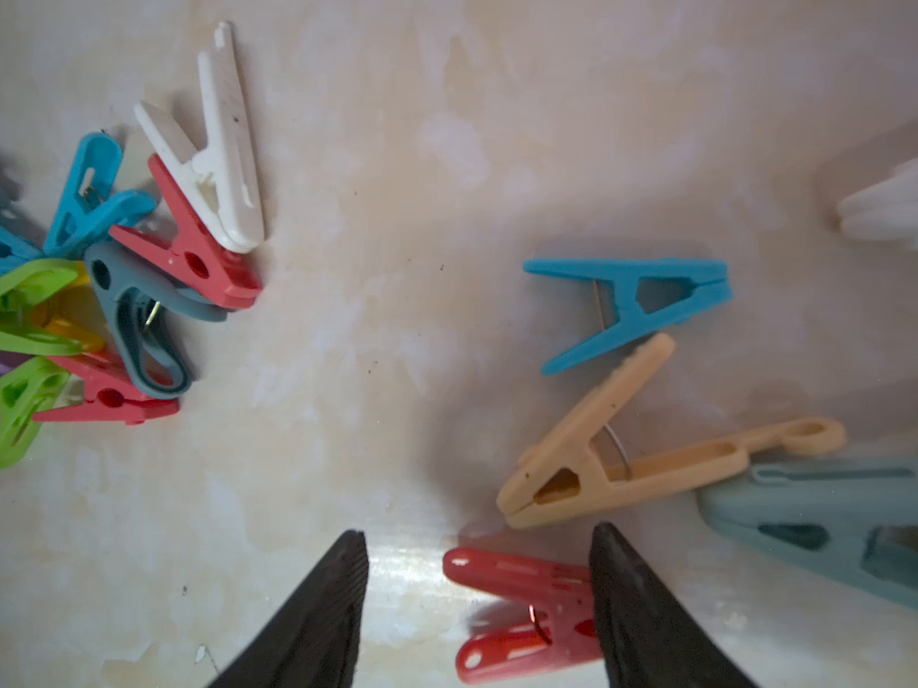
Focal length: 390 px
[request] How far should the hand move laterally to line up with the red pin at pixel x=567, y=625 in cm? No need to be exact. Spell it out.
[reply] Right by two centimetres.
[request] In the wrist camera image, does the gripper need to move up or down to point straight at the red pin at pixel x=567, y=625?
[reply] Down.
